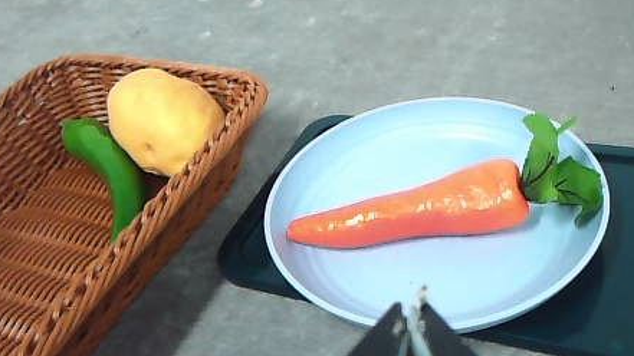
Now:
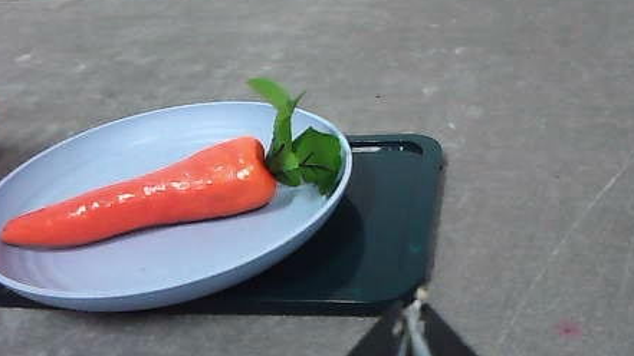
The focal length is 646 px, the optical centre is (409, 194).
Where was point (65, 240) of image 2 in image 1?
[342, 244]
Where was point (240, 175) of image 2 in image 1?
[499, 200]
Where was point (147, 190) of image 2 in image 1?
[415, 207]
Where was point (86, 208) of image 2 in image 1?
[362, 218]
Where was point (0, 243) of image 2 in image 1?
[287, 238]
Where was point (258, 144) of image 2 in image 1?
[515, 167]
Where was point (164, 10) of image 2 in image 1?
out of view
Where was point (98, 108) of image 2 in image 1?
[334, 75]
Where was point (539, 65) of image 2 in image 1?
out of view
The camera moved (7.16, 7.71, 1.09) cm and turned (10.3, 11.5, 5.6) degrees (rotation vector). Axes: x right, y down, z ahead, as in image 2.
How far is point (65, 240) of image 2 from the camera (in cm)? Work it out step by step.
Match in image 1: (342, 244)
Lens distortion: small
Without the rotation = (342, 244) rotated by (-10.3, -11.5, -5.6) degrees = (213, 382)
Shift in x = 213 − 65 = 148 px
Pixels from centre = 213 − 409 = -196 px
Depth = (focal length × move right − pixels from centre × move ahead) ÷ shift = (646 × 7.16 − (-196) × 1.09) ÷ 148 = (4625.36 − (-213.64)) ÷ 148 = 4839 ÷ 148 = 32.7 cm
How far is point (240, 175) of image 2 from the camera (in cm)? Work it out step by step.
Match in image 1: (499, 200)
Lens distortion: small
Without the rotation = (499, 200) rotated by (-10.3, -11.5, -5.6) degrees = (375, 315)
Shift in y = 315 − 175 = 140 px
Pixels from centre = 315 − 194 = 121 px
Depth = (focal length × move down − pixels from centre × move ahead) ÷ shift = (646 × 7.71 − 121 × 1.09) ÷ 140 = (4980.66 − 131.89) ÷ 140 = 4848.77 ÷ 140 = 34.6 cm
